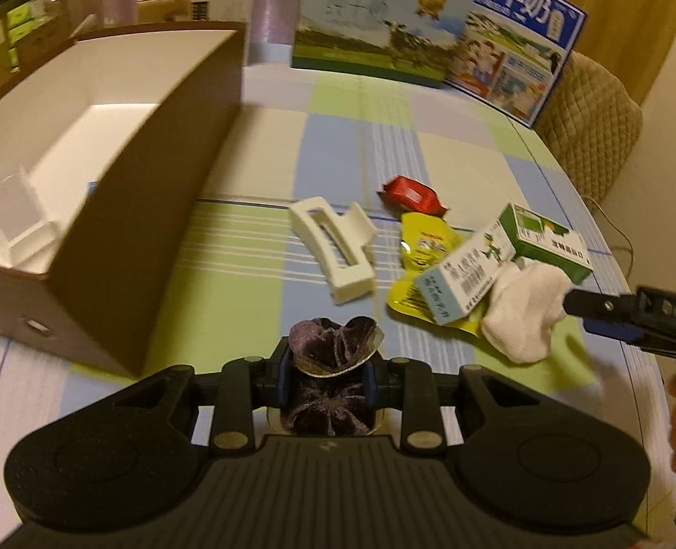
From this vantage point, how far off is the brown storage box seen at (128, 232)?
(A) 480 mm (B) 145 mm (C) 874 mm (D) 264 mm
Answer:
B
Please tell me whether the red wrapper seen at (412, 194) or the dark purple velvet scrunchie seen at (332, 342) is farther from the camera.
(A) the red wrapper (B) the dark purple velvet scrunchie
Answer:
A
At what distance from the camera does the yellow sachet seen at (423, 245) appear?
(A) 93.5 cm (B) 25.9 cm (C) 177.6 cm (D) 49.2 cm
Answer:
B
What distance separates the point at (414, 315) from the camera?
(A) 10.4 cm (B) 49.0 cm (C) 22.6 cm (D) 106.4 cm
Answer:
C
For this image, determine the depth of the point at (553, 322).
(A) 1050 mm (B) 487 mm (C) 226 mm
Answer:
C
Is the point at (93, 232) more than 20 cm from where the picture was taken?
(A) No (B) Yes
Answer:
A
